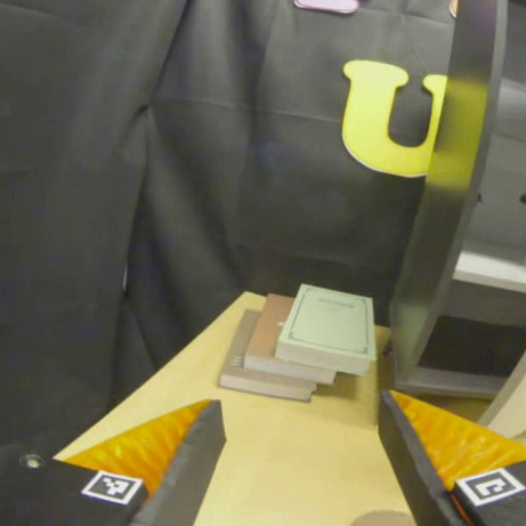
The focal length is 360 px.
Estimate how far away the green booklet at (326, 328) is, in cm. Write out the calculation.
Actual size: about 17.1 cm
Opposite edges: (286, 320), (375, 339)
Size in pixels = sqrt((375 - 286)^2 + (339 - 320)^2) = 91 px
Depth = focal length * actual size / size in pixels = 360 * 17.1 / 91 = 67.6 cm
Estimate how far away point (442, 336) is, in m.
0.64
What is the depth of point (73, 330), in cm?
75.9
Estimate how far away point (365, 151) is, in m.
0.88
